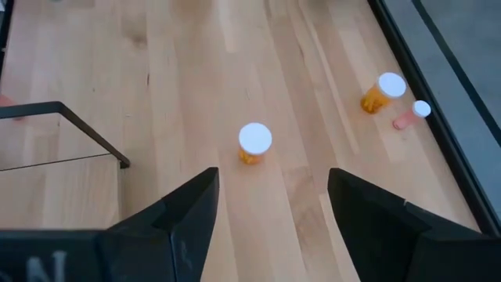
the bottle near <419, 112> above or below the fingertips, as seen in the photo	above
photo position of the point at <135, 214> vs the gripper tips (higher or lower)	lower
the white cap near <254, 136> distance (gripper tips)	9 in
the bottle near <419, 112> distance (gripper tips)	15 in
